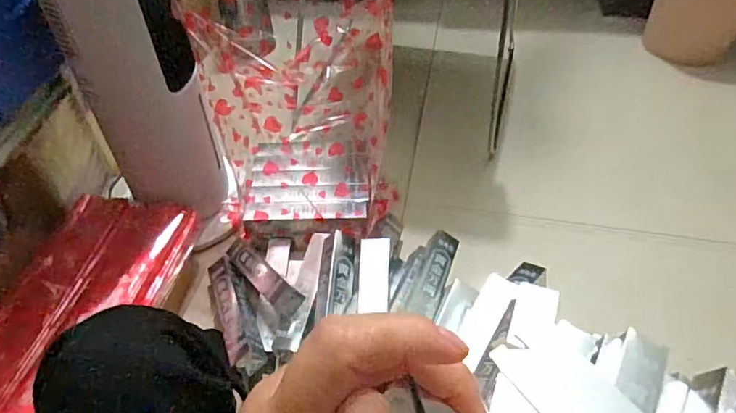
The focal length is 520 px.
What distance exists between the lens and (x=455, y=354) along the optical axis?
0.165 meters

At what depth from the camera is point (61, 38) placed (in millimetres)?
764

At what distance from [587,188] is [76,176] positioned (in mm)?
1074

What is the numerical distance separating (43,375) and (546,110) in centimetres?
123.2

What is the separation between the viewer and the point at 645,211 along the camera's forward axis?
3.629 ft

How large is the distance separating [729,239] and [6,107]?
1273mm

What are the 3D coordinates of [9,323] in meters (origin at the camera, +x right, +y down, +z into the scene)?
(-0.569, 0.186, 0.786)

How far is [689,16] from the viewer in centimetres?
141.7

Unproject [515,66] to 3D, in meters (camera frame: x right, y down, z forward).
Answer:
(0.400, -0.386, 1.465)

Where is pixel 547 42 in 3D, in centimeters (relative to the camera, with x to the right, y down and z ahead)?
(51.5, -47.7, 155.6)

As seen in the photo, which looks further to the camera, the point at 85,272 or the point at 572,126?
the point at 572,126

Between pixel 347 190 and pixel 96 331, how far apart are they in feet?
2.063

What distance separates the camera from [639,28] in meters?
1.580

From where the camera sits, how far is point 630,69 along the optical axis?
1.400m

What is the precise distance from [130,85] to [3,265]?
36.4 cm

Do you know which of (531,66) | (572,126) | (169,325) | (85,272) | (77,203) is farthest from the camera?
(531,66)

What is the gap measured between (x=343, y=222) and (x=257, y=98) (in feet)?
0.952

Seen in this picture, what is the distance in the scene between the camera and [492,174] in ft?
3.814

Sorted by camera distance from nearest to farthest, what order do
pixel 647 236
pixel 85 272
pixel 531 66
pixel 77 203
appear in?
1. pixel 85 272
2. pixel 77 203
3. pixel 647 236
4. pixel 531 66

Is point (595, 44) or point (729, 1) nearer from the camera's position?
point (729, 1)

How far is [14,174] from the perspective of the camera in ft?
2.595

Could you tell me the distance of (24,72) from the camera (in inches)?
30.36

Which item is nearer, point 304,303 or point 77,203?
point 304,303
